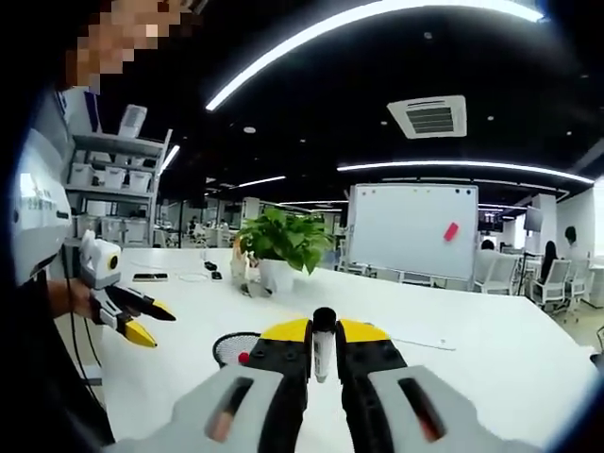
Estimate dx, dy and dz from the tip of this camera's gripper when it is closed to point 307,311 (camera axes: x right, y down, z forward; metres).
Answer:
(-0.040, 0.202, 0.461)

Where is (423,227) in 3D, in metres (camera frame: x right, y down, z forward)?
(0.707, -0.013, 1.186)

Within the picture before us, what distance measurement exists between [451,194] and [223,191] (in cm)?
554.5

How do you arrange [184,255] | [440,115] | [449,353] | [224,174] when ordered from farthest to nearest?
[224,174] → [440,115] → [184,255] → [449,353]

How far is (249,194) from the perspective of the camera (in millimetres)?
5263

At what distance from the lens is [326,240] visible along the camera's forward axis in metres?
0.82

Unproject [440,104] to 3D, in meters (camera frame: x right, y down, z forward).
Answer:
(1.431, -1.455, 1.627)

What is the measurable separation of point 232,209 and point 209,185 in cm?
104.5

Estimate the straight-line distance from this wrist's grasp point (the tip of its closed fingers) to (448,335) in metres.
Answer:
0.49

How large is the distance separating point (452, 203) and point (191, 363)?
144.2 centimetres

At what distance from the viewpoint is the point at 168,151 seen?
3331 mm

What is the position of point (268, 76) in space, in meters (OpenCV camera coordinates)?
(-0.596, -1.902, 1.881)

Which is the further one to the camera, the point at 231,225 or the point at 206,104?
the point at 231,225

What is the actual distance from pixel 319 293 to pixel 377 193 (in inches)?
36.20

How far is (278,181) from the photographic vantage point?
5.24m

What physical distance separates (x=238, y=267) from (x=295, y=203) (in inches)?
172.94

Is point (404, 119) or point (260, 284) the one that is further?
point (404, 119)

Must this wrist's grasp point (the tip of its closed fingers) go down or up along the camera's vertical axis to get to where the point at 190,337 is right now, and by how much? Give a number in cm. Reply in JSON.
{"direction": "down", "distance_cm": 18.3}

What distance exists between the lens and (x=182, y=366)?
0.739 ft

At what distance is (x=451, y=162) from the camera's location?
123.58 inches

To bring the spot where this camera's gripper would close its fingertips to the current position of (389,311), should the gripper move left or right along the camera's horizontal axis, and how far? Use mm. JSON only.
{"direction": "right", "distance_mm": 233}

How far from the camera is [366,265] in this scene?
1412 millimetres

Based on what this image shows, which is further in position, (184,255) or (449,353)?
(184,255)

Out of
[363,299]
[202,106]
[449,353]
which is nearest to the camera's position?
[449,353]

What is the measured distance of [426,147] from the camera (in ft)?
10.05

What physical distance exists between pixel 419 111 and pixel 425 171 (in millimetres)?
2439

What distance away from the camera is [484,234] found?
2447 millimetres
